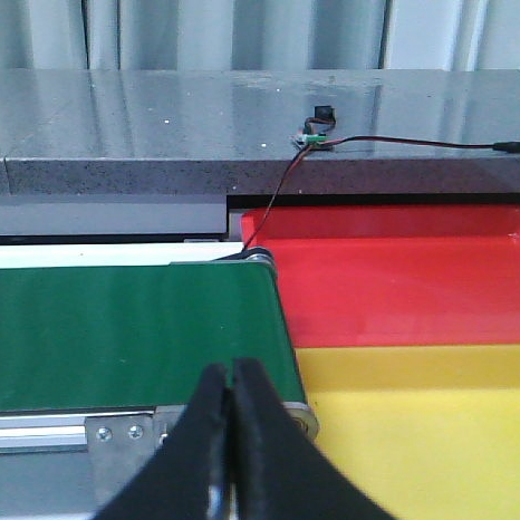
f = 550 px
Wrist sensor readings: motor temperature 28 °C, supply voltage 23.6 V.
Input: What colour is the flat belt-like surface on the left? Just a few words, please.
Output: Dark green
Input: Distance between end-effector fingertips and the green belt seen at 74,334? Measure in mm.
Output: 230 millimetres
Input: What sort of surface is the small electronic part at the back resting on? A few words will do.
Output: A grey, shiny slab
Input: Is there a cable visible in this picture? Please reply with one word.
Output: Yes
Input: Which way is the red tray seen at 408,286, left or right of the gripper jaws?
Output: Right
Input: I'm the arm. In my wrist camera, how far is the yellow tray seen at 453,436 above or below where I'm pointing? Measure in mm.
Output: 155 millimetres down
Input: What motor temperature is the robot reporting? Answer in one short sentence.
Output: The motor temperature is 28 °C.
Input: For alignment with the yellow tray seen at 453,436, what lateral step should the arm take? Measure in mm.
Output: 137 millimetres right
